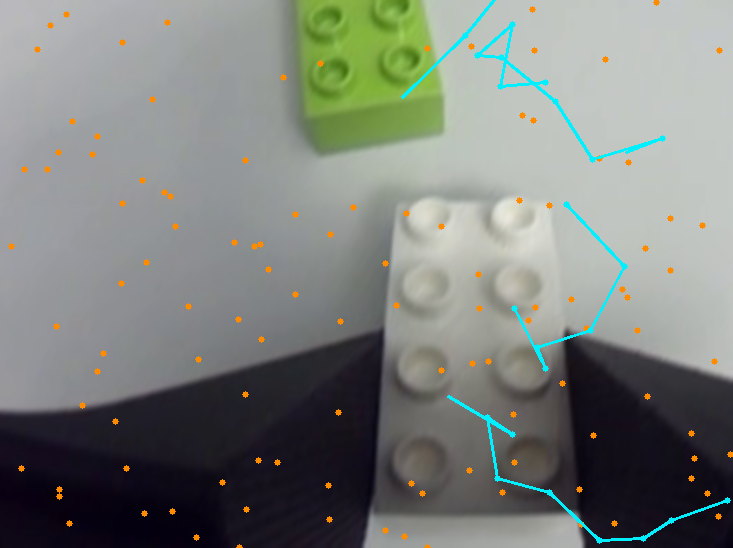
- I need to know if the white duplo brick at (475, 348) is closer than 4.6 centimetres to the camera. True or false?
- false
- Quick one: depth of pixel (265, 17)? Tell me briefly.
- The distance from the camera to pixel (265, 17) is 16.8 centimetres.
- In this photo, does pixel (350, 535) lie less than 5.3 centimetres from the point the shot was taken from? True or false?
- false
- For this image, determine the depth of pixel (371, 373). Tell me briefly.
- The image puts pixel (371, 373) at a depth of 9.7 centimetres.
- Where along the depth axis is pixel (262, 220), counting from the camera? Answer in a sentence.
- Relative to the camera, pixel (262, 220) sits at a depth of 14.9 centimetres.
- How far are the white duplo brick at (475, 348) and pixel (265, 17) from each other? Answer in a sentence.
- Between the white duplo brick at (475, 348) and pixel (265, 17), the distance is 11.7 centimetres.
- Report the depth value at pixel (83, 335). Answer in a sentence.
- Relative to the camera, pixel (83, 335) sits at a depth of 14.6 centimetres.
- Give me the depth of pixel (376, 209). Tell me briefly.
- The range from the camera to pixel (376, 209) is 14.6 centimetres.
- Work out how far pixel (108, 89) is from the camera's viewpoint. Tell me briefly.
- From the lens, pixel (108, 89) is about 16.7 centimetres away.
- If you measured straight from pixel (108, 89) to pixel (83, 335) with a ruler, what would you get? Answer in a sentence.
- A string stretched from pixel (108, 89) to pixel (83, 335) would measure 7.1 centimetres.
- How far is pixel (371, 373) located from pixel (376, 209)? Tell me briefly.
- Pixel (371, 373) and pixel (376, 209) are 5.8 centimetres apart.
